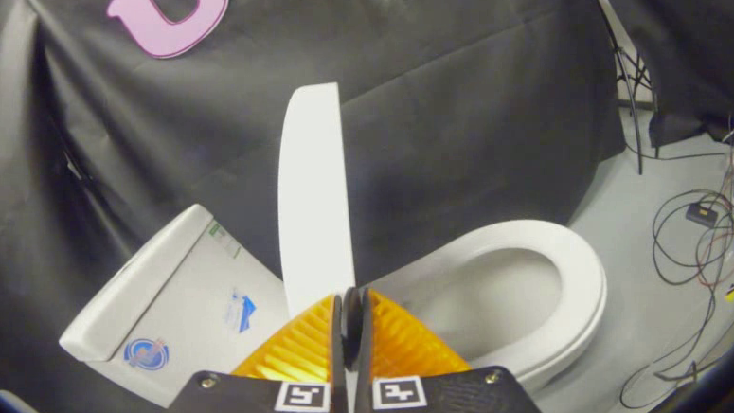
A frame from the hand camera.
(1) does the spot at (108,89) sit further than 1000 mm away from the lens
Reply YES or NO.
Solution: NO
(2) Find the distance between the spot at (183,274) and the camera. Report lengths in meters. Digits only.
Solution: 0.327
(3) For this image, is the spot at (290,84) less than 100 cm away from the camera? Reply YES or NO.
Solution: YES
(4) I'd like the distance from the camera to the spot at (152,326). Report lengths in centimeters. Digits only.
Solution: 23.7
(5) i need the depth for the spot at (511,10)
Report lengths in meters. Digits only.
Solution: 0.541
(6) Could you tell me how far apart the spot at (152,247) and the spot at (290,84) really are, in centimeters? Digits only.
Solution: 48.9
